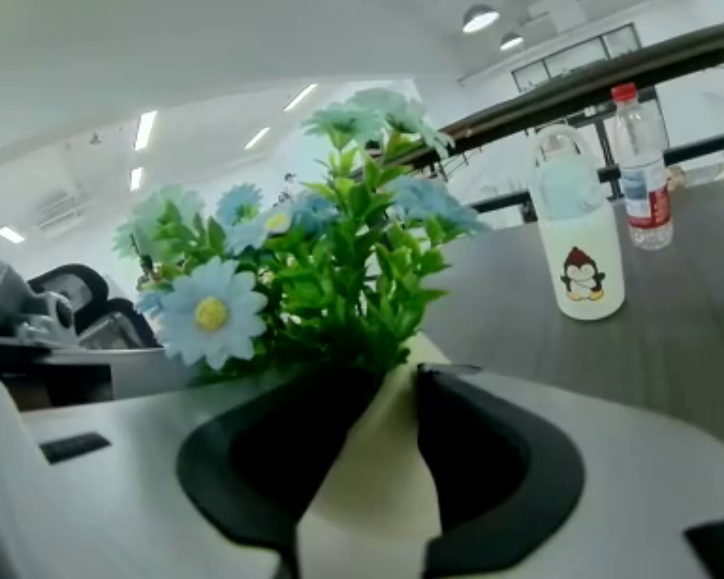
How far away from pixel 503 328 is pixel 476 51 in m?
6.44

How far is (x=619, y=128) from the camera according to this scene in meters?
0.24

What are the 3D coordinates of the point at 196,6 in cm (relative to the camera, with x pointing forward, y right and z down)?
(142.6, -145.9, -220.8)

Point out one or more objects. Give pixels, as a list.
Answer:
- potted flower [313,264]
- pot wall [369,500]

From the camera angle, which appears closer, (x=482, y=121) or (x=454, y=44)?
(x=482, y=121)

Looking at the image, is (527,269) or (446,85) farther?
(446,85)

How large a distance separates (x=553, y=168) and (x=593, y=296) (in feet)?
0.48

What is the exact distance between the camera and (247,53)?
73.84 inches

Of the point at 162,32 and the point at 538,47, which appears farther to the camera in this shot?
the point at 538,47

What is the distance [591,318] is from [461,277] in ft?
0.86

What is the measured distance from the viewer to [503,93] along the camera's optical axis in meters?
4.75

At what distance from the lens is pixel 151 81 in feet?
4.84

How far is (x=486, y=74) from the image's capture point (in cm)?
473.8

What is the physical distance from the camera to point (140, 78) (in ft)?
4.62

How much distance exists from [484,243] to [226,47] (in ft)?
8.72

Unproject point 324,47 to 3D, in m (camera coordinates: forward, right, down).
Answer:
(2.366, -0.464, -2.581)

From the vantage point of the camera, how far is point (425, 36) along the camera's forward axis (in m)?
3.41

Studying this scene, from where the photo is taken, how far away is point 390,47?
9.854 ft
